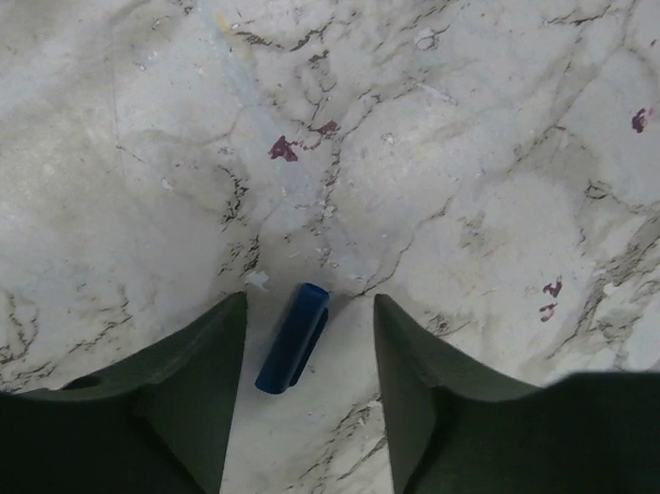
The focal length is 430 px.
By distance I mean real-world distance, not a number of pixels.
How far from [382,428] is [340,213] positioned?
99mm

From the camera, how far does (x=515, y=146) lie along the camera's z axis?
166 millimetres

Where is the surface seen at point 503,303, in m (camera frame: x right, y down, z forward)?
(0.076, 0.025, 0.186)

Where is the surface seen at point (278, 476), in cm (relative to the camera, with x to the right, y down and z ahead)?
(-2.2, 9.6, 17.7)

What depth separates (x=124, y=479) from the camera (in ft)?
0.203

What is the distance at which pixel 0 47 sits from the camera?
11.4cm

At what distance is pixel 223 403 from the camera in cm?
11.3

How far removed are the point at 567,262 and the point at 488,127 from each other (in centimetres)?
7.5

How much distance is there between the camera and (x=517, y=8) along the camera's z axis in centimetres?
15.1

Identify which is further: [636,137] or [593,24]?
[636,137]

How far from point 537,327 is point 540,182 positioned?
0.067m

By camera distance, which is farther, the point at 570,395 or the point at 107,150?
the point at 107,150

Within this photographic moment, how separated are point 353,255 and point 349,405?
66 mm

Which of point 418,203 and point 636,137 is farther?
point 636,137

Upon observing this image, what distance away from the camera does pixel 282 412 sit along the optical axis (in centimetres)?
16.9

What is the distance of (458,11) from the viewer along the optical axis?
146mm

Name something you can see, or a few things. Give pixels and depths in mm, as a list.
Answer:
- blue marker cap [293,338]: 154 mm

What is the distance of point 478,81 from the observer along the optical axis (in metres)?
0.155
